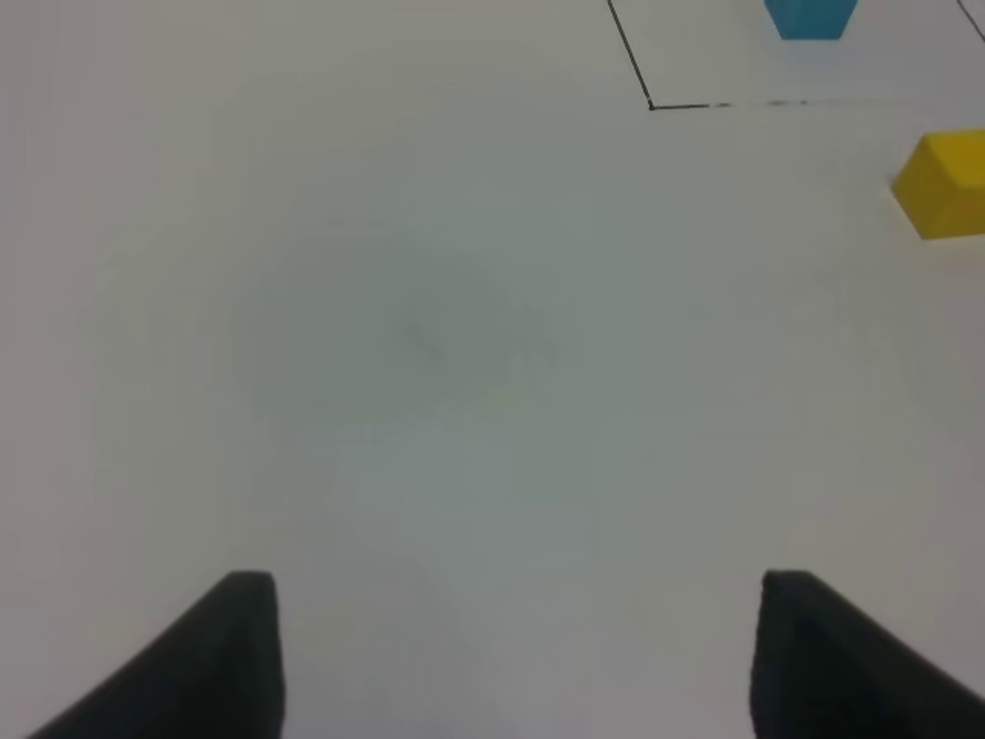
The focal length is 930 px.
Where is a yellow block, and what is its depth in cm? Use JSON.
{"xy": [939, 188], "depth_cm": 47.1}
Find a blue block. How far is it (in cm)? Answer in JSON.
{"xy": [808, 23], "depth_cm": 57.3}
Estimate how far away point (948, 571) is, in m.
0.378
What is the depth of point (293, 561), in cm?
35.0
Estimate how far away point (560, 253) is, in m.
0.456
